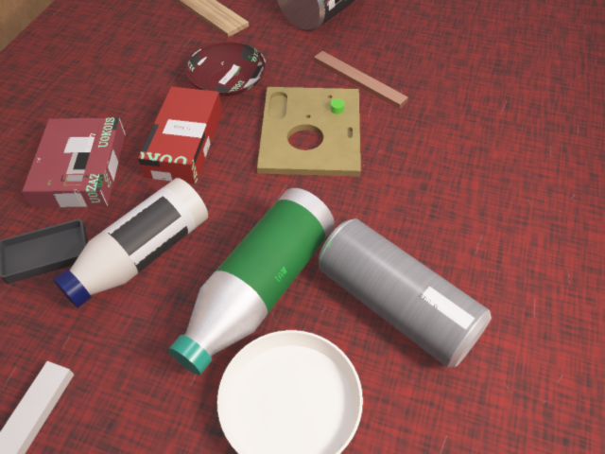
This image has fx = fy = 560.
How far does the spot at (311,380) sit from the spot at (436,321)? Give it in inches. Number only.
4
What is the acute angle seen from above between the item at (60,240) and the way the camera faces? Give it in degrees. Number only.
71
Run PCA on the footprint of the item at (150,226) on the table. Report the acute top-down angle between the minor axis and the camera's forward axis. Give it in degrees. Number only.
48
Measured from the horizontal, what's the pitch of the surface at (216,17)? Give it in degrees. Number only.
0
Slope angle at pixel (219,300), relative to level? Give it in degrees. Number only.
23
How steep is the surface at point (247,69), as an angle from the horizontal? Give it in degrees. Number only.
28
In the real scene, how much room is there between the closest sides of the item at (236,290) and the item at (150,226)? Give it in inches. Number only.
2
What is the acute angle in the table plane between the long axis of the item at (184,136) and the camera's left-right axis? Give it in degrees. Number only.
81
